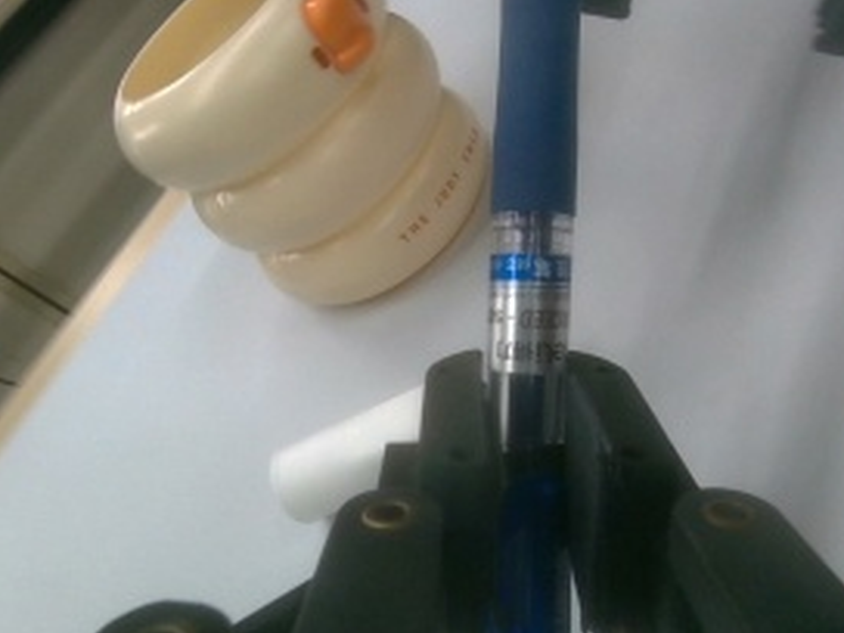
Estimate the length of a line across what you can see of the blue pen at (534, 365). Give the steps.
Real size ≈ 1.1 cm
Edge pixels: (487, 365), (562, 366)
Apparent size = √((562 − 487)² + (366 − 365)²) = 75 px
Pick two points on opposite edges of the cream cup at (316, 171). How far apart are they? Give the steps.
Real size ≈ 9.2 cm
Edge pixels: (236, 244), (436, 63)
Apparent size = √((436 − 236)² + (244 − 63)²) = 270 px
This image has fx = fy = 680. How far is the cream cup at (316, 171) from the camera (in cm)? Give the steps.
Depth = focal length × real size ÷ apparent size = 680 × 9.2 ÷ 270 = 23.2 cm
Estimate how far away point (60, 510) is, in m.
0.295
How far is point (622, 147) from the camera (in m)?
0.231
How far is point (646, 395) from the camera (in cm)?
17.5
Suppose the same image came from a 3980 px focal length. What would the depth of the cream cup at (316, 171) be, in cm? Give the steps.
Depth = focal length × real size ÷ apparent size = 3980 × 9.2 ÷ 270 = 135.6 cm
